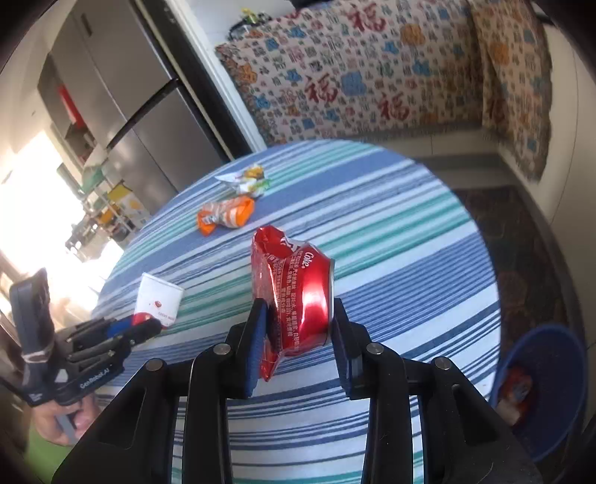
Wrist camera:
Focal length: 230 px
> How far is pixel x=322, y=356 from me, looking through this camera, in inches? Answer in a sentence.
Seen from the camera, pixel x=322, y=356 lies at a depth of 6.5 inches.
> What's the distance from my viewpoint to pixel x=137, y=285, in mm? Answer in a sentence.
Pixel x=137, y=285 has a depth from the camera of 339 millimeters.
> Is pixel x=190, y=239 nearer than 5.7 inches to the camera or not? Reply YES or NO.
NO
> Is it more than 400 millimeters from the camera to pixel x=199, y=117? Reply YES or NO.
YES
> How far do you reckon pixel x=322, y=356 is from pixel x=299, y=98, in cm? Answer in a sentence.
The straight-line distance between pixel x=322, y=356 and pixel x=299, y=98 is 88.1 centimeters.
